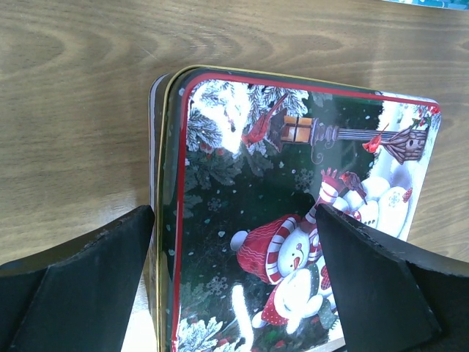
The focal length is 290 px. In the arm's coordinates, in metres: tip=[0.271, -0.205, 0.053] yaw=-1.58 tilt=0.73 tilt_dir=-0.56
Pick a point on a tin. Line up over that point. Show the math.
Tin: at (253, 148)
Where the gripper would land: (233, 212)
Offset right in the picture ≈ 0.007 m
Offset up in the picture ≈ 0.034 m
Picture right, in the arm's axes = (cos(yaw), sin(yaw)) = (cos(-1.58), sin(-1.58)) = (-0.009, -1.000)
Picture up, in the arm's axes = (-sin(yaw), cos(yaw)) = (1.000, -0.009)
Move = offset right × picture right + offset up × picture up = 0.007 × (-0.009, -1.000) + 0.034 × (1.000, -0.009) = (0.034, -0.007) m
Target = tip + move = (0.271, -0.205) + (0.034, -0.007) = (0.305, -0.212) m
Distance to move = √(0.034² + (-0.007)²) = 0.035 m
Already lined up (within 0.02 m)? 0.035 ≥ 0.02, so no
